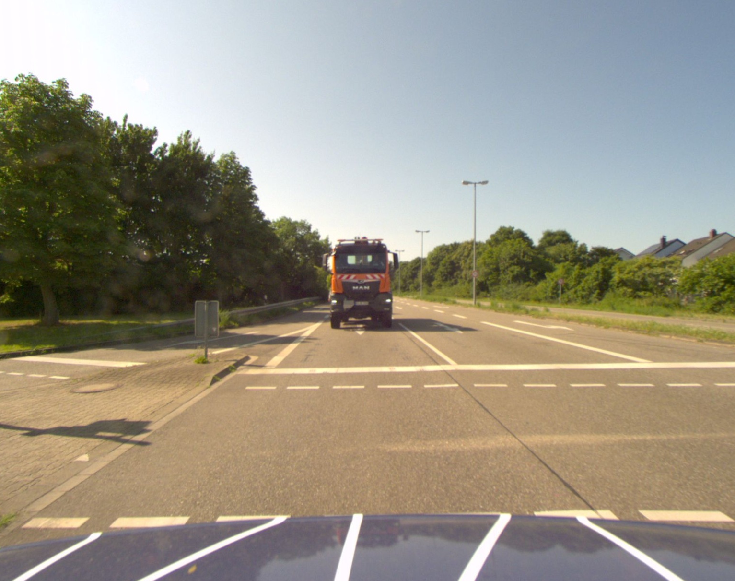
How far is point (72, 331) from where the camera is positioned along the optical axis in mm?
15850

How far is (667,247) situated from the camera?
8093cm

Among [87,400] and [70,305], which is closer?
[87,400]

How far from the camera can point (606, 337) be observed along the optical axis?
44.4ft

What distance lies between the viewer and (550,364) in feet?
29.8

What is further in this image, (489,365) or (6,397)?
(489,365)

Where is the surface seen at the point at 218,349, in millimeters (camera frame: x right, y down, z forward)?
(-4356, 1721, 12614)

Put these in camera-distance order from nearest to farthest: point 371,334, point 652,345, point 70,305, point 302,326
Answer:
point 652,345 < point 371,334 < point 302,326 < point 70,305

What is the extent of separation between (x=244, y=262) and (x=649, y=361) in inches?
992

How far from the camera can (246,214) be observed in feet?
104

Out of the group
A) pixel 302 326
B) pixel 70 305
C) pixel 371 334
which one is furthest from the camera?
pixel 70 305

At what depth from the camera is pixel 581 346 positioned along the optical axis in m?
11.8

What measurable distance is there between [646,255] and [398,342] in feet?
122

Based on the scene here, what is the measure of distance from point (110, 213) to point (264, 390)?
14.2 metres

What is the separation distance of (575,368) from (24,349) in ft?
46.2

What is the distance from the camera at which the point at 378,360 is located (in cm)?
1011

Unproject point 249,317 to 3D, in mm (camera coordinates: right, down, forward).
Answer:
(-6063, 1392, 22193)

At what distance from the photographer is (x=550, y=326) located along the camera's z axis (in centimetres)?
1738

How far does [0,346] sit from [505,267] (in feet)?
199

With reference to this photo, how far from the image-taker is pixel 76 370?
9.72 m

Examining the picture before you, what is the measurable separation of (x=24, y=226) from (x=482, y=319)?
1956 centimetres

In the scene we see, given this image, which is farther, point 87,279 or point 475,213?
point 475,213

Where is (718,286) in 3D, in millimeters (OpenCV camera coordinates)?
(22854, -281, 28969)
